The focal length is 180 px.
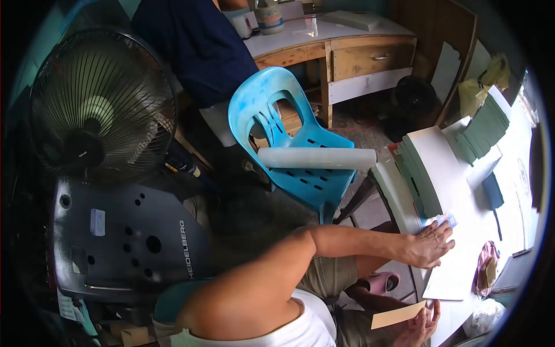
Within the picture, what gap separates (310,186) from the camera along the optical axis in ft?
2.46

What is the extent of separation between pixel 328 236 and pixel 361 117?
128.5cm

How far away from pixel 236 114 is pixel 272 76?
0.22 meters

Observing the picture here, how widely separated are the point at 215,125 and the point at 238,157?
0.54m

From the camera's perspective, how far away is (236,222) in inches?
45.77

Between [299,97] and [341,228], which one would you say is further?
[299,97]

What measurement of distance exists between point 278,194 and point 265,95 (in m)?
0.71

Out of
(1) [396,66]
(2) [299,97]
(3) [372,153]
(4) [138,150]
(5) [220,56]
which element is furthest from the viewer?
(1) [396,66]

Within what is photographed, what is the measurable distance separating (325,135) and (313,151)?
210 millimetres

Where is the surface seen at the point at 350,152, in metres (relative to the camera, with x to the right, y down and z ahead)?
(0.309, -0.062, 0.647)

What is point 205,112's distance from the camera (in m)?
0.71

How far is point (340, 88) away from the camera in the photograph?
39.76 inches

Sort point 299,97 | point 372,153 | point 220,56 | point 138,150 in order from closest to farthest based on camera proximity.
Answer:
point 138,150 < point 220,56 < point 372,153 < point 299,97

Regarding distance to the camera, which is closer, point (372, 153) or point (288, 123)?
point (372, 153)

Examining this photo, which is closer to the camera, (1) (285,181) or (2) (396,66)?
(1) (285,181)

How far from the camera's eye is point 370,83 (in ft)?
3.30

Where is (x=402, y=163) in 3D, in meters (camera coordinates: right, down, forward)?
(0.339, -0.012, 0.367)

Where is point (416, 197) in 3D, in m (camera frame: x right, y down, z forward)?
(0.346, 0.071, 0.316)

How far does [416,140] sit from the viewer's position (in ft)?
1.02

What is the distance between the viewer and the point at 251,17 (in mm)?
806

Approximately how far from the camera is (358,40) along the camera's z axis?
27.81 inches

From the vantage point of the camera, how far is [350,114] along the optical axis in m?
1.32

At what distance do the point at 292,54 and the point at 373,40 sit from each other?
1.699 feet
